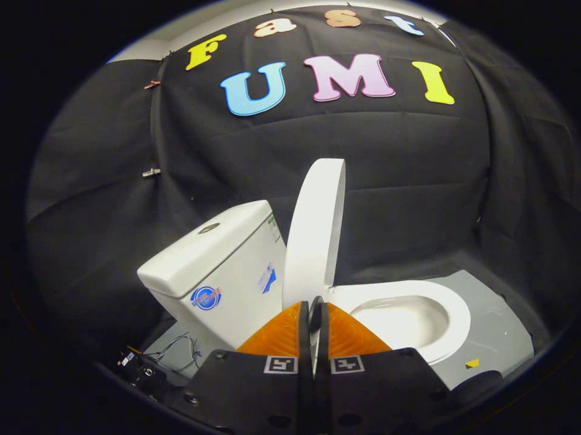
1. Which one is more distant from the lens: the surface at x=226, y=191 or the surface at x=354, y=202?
the surface at x=226, y=191
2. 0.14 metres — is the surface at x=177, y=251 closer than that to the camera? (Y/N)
N
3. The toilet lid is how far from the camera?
about 0.147 metres
